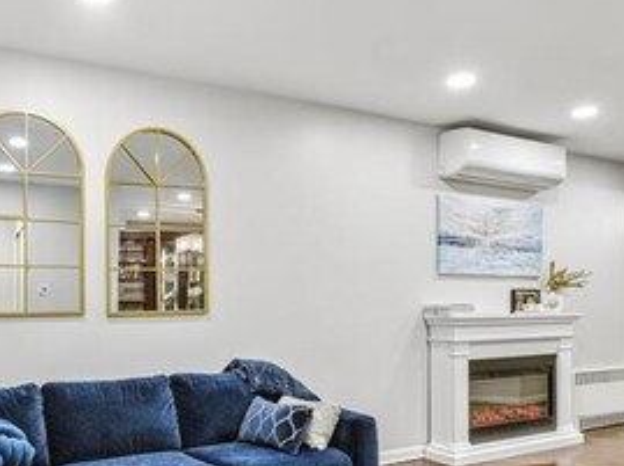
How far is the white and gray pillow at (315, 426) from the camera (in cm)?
317.8
